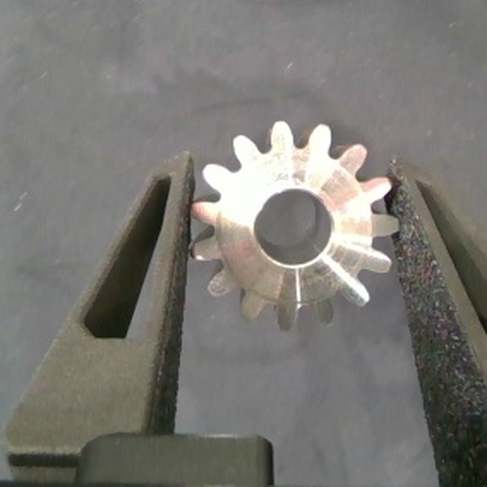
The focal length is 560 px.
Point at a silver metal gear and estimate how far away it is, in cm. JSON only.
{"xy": [288, 275], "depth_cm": 10.9}
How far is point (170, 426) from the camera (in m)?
0.080
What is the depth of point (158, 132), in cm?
20.3
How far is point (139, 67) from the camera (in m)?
0.202
